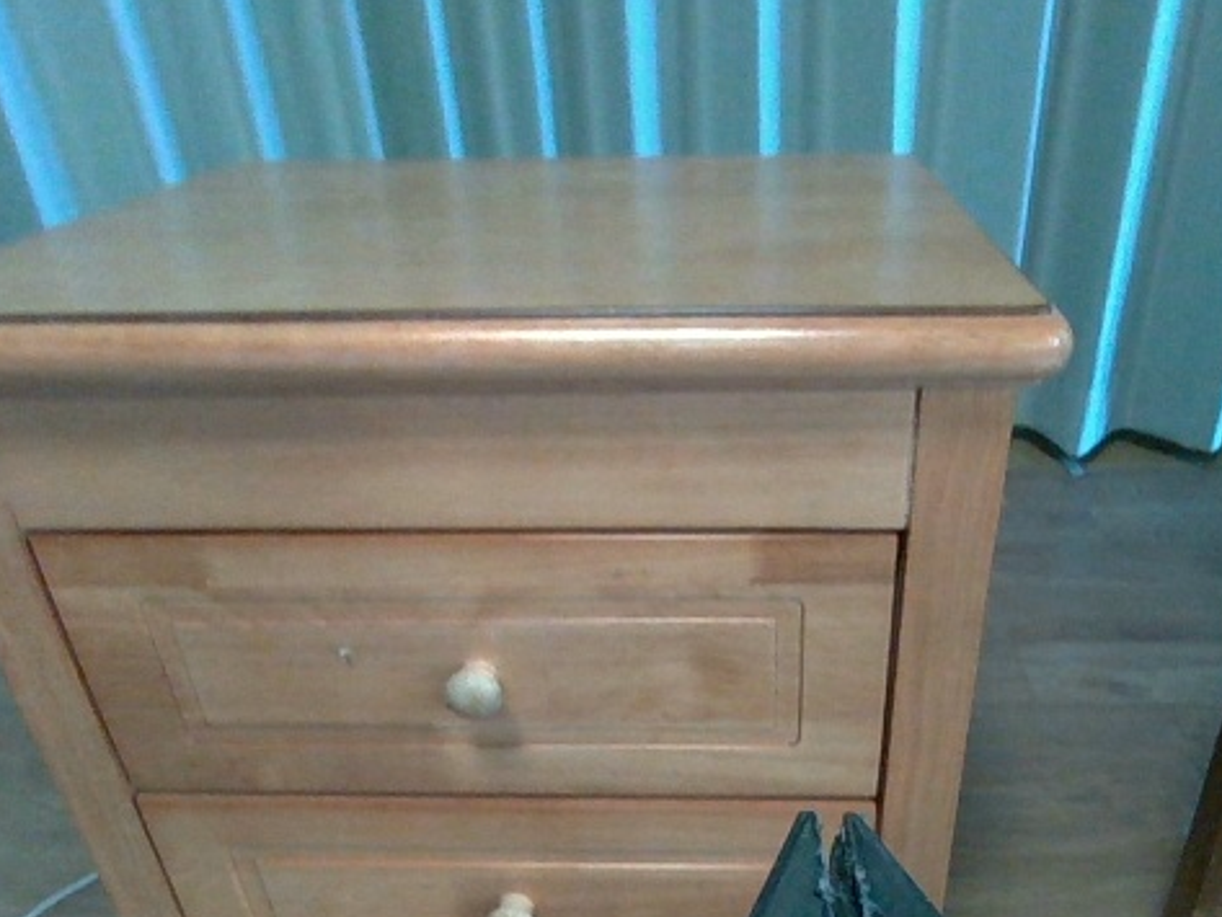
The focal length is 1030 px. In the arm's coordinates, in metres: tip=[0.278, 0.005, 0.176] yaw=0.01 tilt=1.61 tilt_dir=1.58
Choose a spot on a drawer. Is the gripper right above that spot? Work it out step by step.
Drawer: at (277, 672)
Going straight down, the gripper lands: below the picture
Offset right in the picture: about -0.219 m
Offset up in the picture: about 0.319 m
Picture right, in the arm's axes = (cos(yaw), sin(yaw)) = (cos(0.01), sin(0.01)) = (1.000, 0.010)
Picture up, in the arm's axes = (-sin(yaw), cos(yaw)) = (-0.010, 1.000)
Move = offset right * picture right + offset up * picture up = -0.219 * (1.000, 0.010) + 0.319 * (-0.010, 1.000) = (-0.222, 0.317) m
Goal = tip + move = (0.278, 0.005) + (-0.222, 0.317) = (0.056, 0.322) m
Length of the move = sqrt((-0.222)^2 + 0.317^2) = 0.387 m
Lined up (within 0.02 m)? 0.387 >= 0.02, so no
